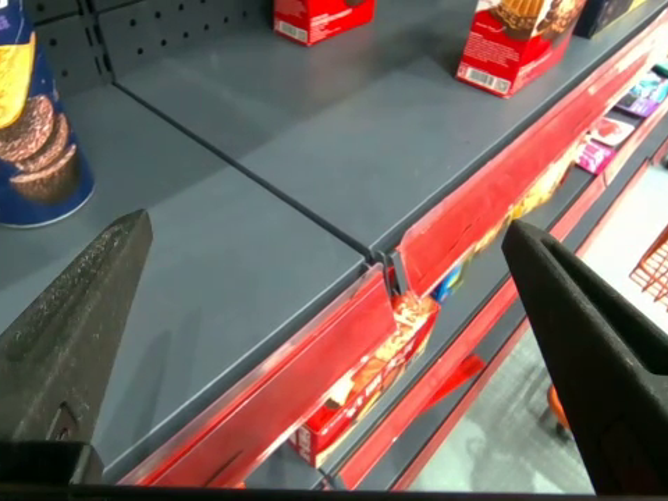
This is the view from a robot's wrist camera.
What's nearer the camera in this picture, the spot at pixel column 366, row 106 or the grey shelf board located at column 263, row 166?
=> The grey shelf board located at column 263, row 166.
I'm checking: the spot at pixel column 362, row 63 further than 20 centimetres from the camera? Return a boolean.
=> True
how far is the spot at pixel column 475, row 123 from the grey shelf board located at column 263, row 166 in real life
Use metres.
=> 0.16 metres.
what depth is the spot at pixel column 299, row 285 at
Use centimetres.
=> 24 centimetres.
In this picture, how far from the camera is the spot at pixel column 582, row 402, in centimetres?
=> 10 centimetres.
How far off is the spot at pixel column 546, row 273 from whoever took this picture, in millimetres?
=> 109 millimetres.
